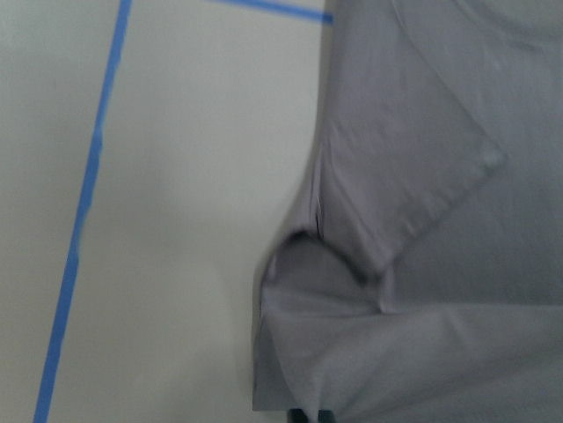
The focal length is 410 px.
1. Identify whichever of the spot at pixel x=540, y=13 and the spot at pixel x=109, y=289 lies farther from the camera.
The spot at pixel x=540, y=13.
2. Identify whichever of the spot at pixel x=432, y=55 and the spot at pixel x=53, y=29 lies farther from the camera.
The spot at pixel x=432, y=55.
3. What depth does the camera see the spot at pixel x=330, y=100 at?
Approx. 35.3 centimeters.
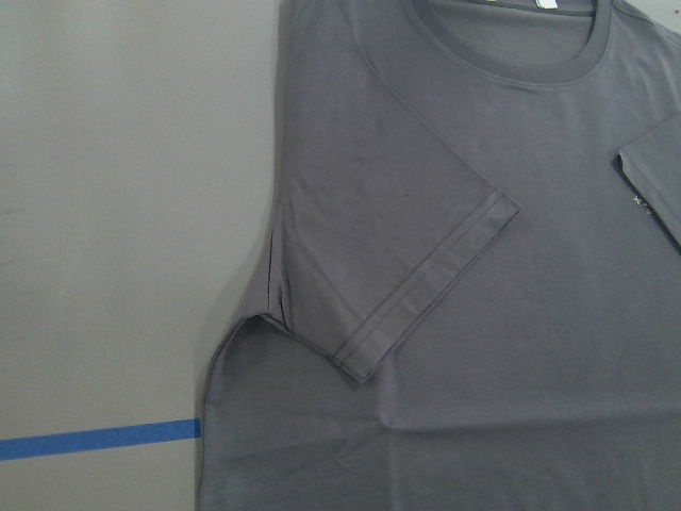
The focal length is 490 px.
4. Identify whichever of the spot at pixel x=201, y=369 and the spot at pixel x=234, y=112 lies farther from the camera.
The spot at pixel x=234, y=112.
5. Identify whichever of the spot at pixel x=352, y=85 and the spot at pixel x=32, y=128 lies farther from the camera.
The spot at pixel x=352, y=85.
6. What depth does the camera see the spot at pixel x=596, y=141 at?
Approx. 39.7 centimeters.
